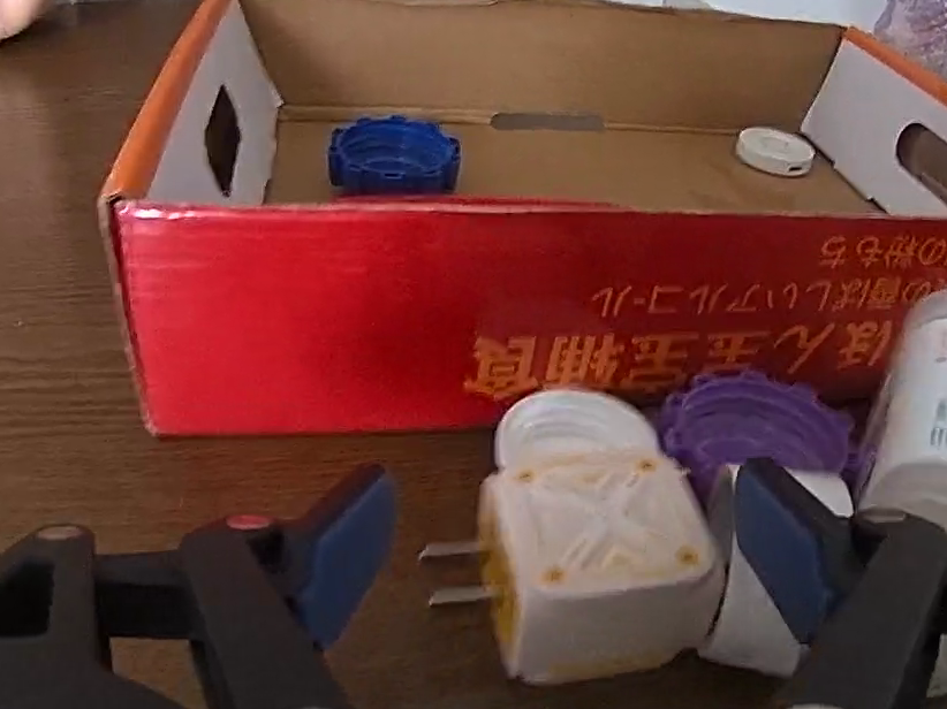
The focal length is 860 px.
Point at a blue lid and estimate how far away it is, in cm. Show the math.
Location: (376, 158)
Endpoints: (328, 156), (459, 154)
Span in the image = √((459 - 328)² + (156 - 154)²) = 131 px
True span ≈ 5.3 cm
Distance = focal length × true span / span in the image = 860 × 5.3 / 131 = 34.8 cm
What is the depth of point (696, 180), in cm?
40.2
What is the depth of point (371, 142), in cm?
34.1
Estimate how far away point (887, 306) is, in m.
0.25
